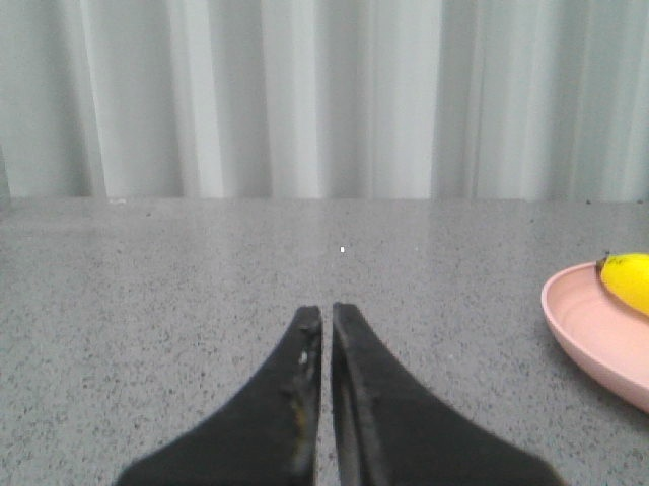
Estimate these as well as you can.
[request] Tapping the plate at pixel (x=595, y=328) on its left edge sends it which way, away from the centre or toward the centre of the image?
A: toward the centre
B: away from the centre
[reply] B
[request] Is the claim 'the plate at pixel (x=595, y=328) is not on the right side of the photo' correct?
A: no
B: yes
[reply] A
